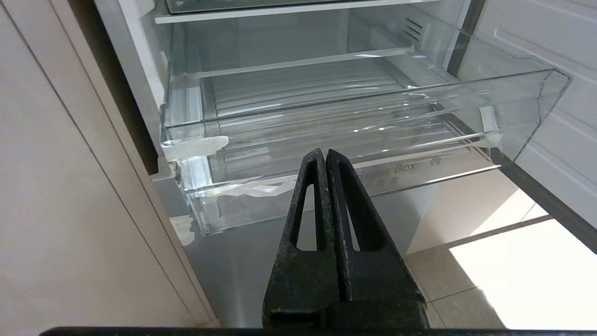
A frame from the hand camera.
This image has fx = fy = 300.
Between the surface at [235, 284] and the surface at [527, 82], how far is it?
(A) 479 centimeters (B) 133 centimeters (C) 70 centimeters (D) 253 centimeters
C
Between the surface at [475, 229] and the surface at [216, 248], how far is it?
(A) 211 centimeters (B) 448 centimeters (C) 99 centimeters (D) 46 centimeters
C
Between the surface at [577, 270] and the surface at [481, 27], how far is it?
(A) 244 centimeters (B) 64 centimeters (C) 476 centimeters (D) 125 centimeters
D
